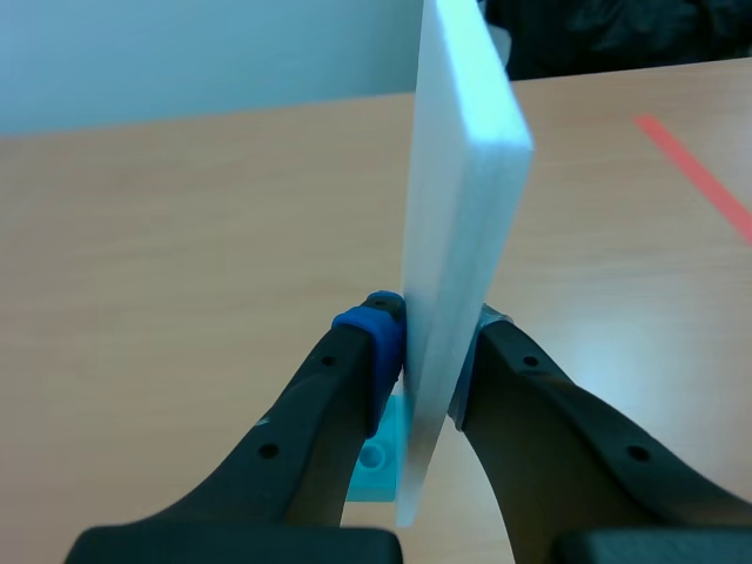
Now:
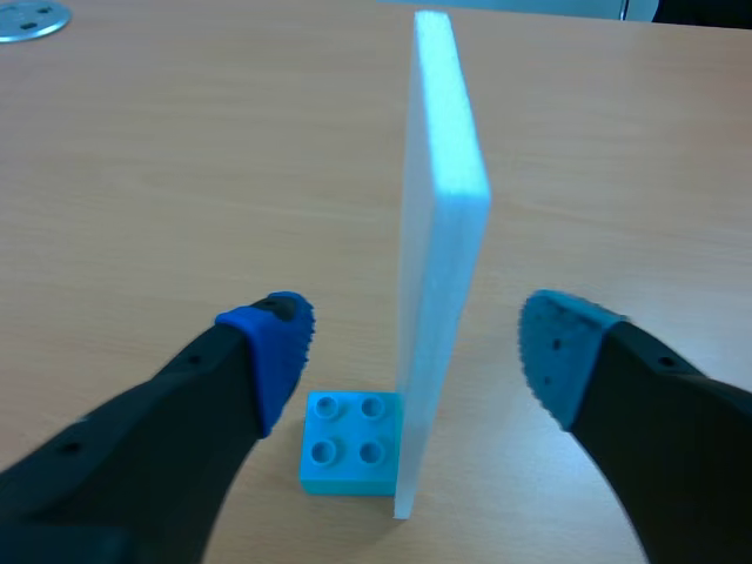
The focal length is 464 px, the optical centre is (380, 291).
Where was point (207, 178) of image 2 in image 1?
[107, 295]
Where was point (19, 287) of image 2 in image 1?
out of view
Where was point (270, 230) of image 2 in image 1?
[166, 335]
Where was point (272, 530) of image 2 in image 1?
out of view
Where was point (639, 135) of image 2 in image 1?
hidden
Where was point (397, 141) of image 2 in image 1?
[272, 231]
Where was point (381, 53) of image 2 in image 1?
[256, 147]
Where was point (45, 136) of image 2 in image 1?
out of view
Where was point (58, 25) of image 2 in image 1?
out of view
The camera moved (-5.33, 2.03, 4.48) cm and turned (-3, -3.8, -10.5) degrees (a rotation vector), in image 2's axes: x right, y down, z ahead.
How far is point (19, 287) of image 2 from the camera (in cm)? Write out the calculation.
In image 1: out of view, so can't triangulate
Depth ≈ 20.6 cm
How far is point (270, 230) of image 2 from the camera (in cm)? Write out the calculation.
In image 1: (166, 335)
Lens distortion: small
Corrected for the turn = (166, 335) rotated by (3, 3.8, 10.5) degrees = (200, 274)
Parallax in x = 200 - 270 = -70 px
Pixels from centre = 200 - 380 = -180 px
Depth = (focal length * move right - pixels from centre * move ahead) / parallax = (464 * (-5.33) - (-180) * 4.48) / (-70) = (-2473.12 - (-806.4)) / (-70) = -1666.72 / (-70) = 23.8 cm
